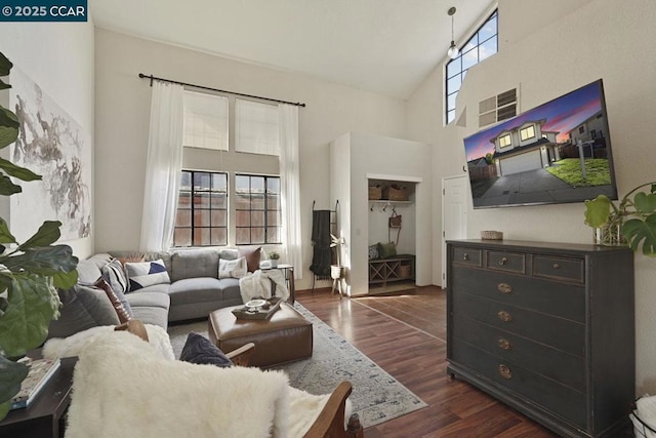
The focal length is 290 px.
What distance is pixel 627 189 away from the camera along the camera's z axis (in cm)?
197

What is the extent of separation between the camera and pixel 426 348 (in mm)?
3051

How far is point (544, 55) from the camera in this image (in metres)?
2.44

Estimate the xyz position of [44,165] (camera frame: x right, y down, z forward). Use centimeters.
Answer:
(-246, -46, 256)

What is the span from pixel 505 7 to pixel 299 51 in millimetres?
3174

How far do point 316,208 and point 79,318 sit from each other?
4217 mm

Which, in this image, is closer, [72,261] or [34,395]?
[72,261]

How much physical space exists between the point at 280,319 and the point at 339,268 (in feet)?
8.56

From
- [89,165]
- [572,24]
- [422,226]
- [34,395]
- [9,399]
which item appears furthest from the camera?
[422,226]

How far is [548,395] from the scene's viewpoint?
6.01 ft

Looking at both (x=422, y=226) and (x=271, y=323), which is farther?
(x=422, y=226)

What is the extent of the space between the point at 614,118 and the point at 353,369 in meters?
2.74

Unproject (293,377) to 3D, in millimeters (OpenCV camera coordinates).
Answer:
(-286, 1326, 2457)

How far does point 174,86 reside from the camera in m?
4.64

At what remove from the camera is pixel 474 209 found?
297 cm

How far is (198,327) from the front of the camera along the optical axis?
363 cm

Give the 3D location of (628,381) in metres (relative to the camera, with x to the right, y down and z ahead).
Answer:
(1.88, 1.01, 1.84)

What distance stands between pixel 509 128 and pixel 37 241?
286 cm

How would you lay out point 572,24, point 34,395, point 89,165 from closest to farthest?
point 34,395
point 572,24
point 89,165

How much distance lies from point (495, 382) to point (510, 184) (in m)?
1.54

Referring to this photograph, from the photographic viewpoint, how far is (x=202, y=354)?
4.08 feet

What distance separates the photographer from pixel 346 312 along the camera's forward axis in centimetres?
430

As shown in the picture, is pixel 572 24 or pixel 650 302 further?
pixel 572 24
